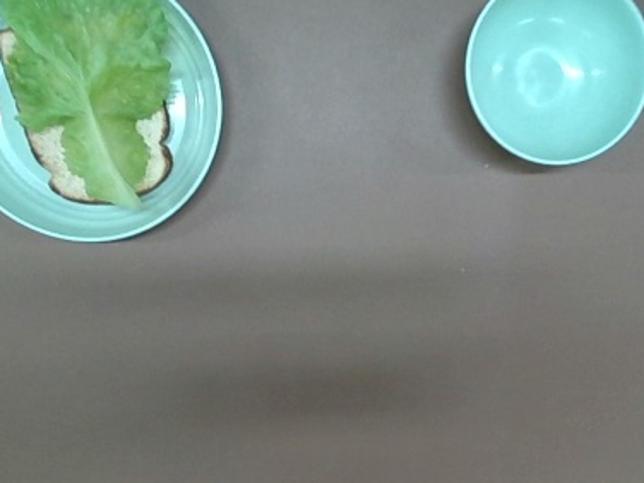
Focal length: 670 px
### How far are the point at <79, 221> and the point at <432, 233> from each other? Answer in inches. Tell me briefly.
roughly 10.7 inches

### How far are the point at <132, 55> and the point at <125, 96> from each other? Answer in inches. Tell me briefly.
roughly 1.2 inches

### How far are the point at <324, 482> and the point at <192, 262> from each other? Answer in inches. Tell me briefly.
roughly 8.4 inches

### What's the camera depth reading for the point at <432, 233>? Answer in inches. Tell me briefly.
I'd say 20.9 inches.

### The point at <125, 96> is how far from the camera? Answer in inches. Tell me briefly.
About 19.5 inches.

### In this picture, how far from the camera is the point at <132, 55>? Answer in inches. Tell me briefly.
Its depth is about 19.0 inches.

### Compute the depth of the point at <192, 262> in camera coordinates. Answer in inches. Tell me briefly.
I'd estimate 21.0 inches.

